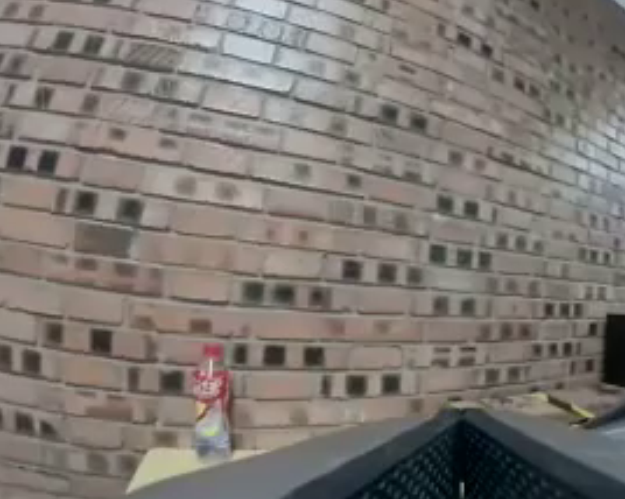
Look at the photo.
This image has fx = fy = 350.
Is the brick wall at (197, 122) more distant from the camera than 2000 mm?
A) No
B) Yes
A
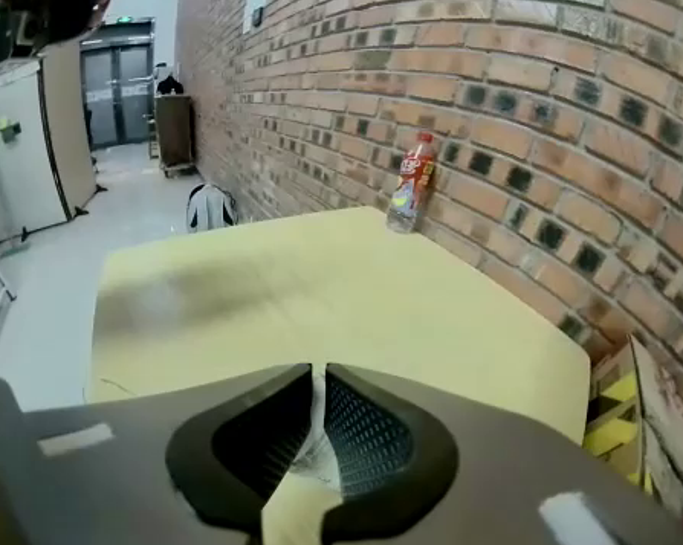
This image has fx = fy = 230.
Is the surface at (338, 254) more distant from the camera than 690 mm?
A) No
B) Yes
A
